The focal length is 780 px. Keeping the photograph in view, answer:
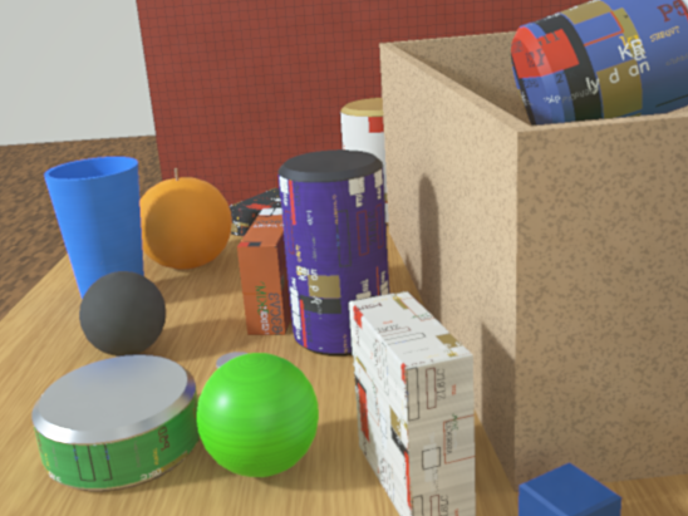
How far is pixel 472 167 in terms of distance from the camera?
38.7cm

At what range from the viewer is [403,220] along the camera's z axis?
630 mm

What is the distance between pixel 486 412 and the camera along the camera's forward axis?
41.1 cm

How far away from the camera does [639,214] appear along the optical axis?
0.33 metres

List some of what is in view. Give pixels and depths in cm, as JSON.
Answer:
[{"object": "box", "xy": [414, 409], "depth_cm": 32.5}, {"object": "ball", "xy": [122, 314], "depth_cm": 49.2}, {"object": "cup", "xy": [98, 216], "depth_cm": 55.8}, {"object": "jar", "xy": [620, 55], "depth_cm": 50.2}]

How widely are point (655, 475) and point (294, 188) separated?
9.65 inches

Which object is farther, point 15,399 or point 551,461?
point 15,399

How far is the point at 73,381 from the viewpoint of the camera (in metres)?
0.42

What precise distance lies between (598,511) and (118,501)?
22.0cm

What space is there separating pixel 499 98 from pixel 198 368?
35.9cm

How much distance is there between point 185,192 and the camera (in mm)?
635

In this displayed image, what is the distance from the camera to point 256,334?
0.54 metres

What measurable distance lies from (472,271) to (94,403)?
206mm

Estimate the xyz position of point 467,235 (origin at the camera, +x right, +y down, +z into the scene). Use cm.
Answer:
(6.4, -1.2, 41.3)

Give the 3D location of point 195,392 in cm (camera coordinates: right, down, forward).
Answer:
(-7.9, 7.1, 41.4)

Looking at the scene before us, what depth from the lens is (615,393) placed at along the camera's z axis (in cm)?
35.7
